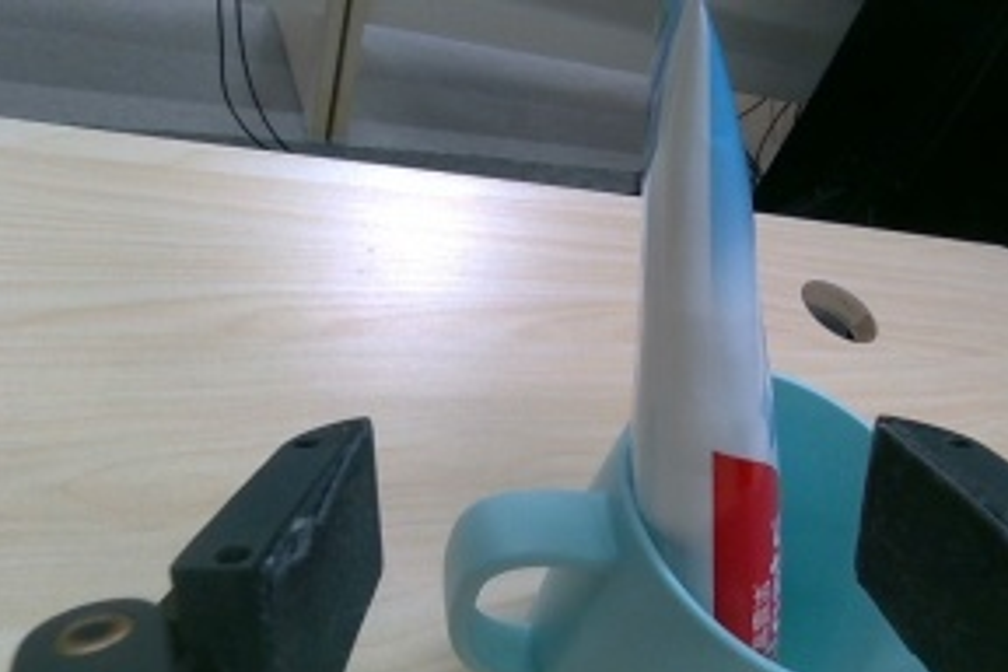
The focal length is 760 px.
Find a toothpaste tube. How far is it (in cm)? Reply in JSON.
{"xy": [701, 449], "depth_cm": 13.7}
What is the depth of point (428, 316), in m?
0.314
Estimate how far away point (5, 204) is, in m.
0.274
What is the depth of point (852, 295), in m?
0.452
